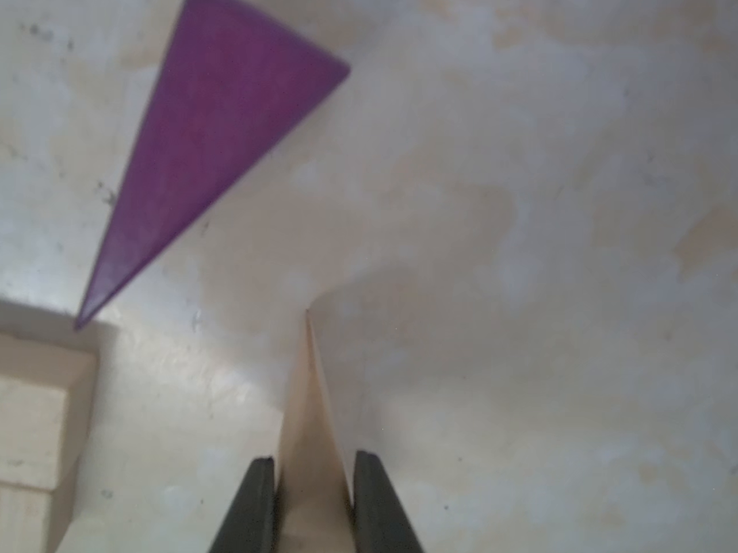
1. Determine how far the end effector tips are from the pale wooden triangular wedge at (316, 509). Report lengths in millimeters.
15
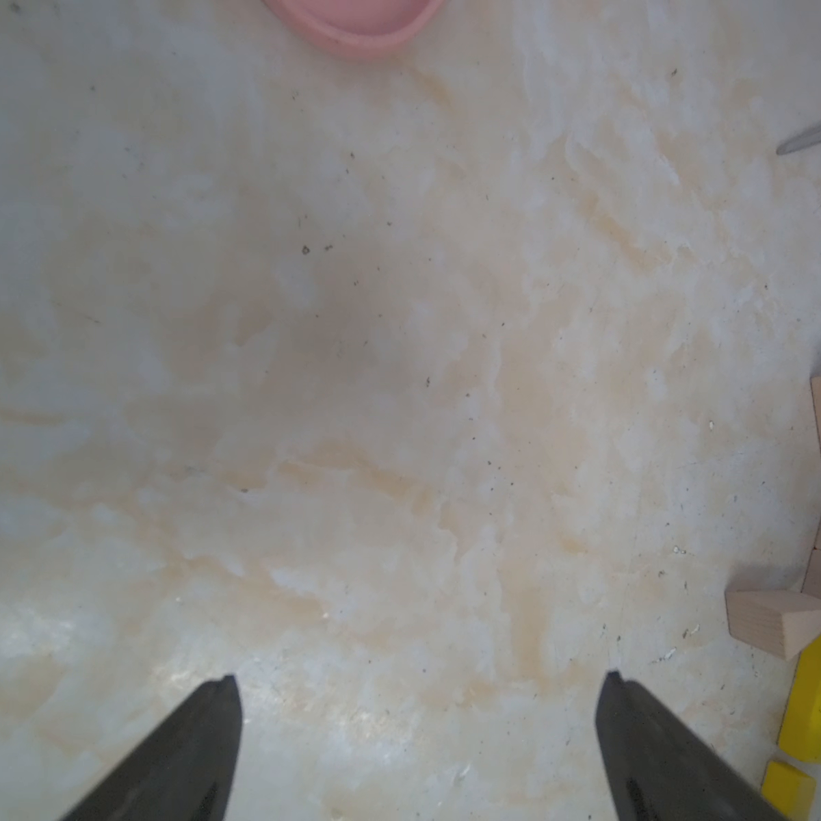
2. Determine how far the end effector tips are from the pink tray at (360, 29). Report lengths in millimeters.
176
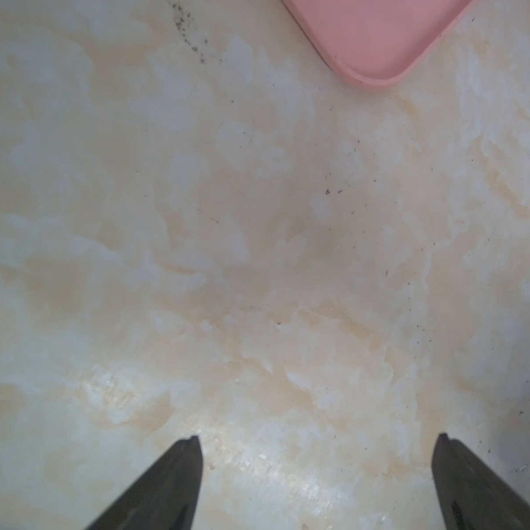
3. Determine how far the end effector tips are from the pink tray at (371, 37). Report lengths in millimeters.
194
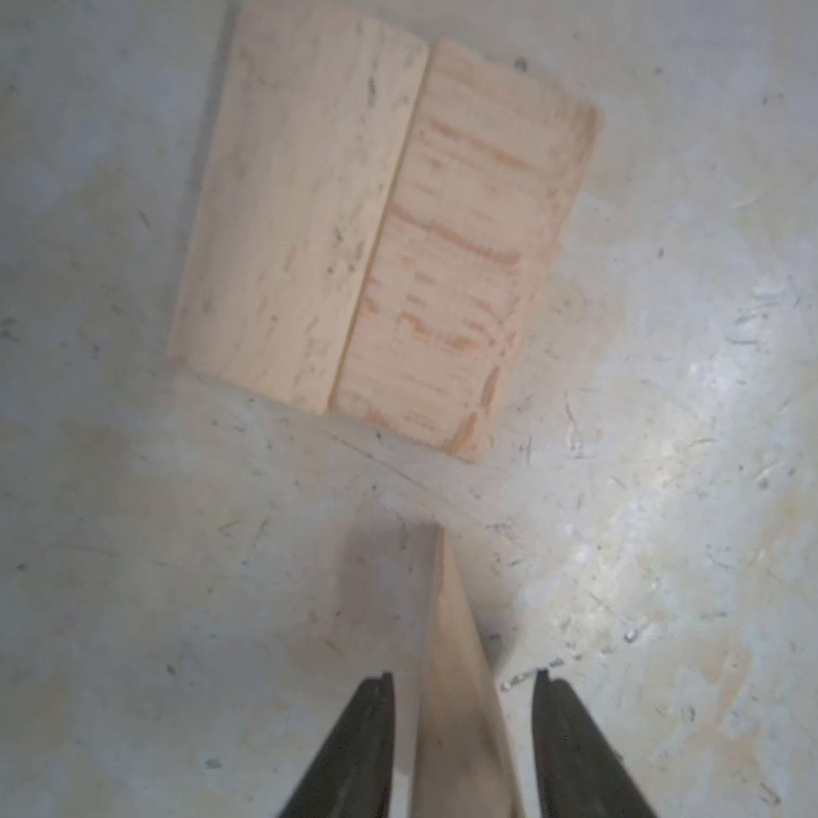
4. Determine how far the end effector tips are from the rectangle at (500, 143). Report lengths in millimeters.
95
